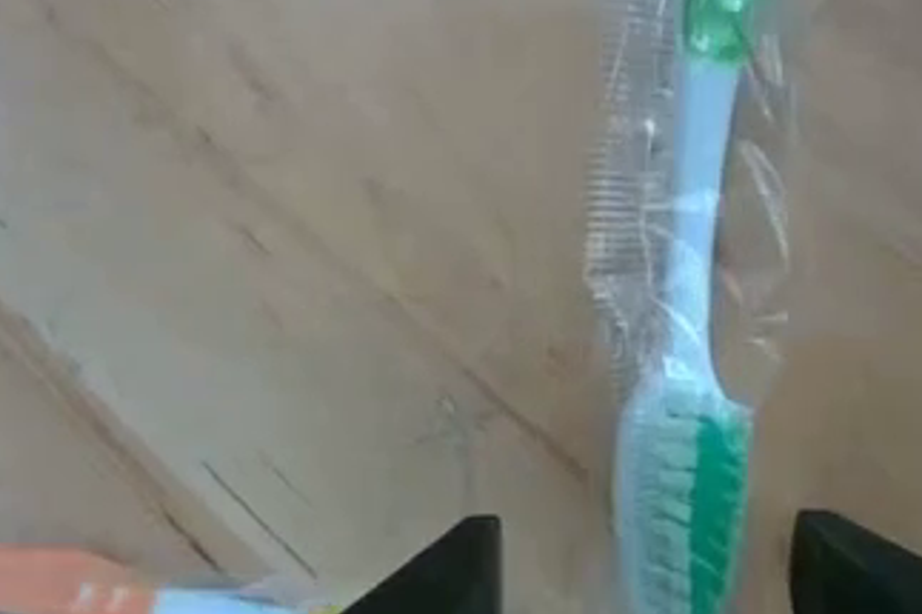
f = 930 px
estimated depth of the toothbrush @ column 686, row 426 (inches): 4
